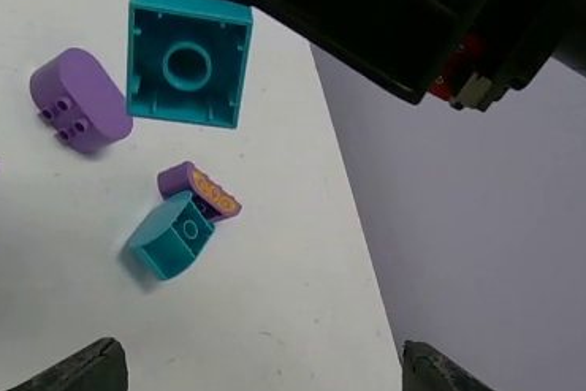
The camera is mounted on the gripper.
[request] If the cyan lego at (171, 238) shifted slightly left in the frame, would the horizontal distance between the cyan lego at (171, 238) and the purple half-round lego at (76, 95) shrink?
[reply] Yes
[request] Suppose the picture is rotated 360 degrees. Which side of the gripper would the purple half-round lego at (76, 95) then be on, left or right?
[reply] Left
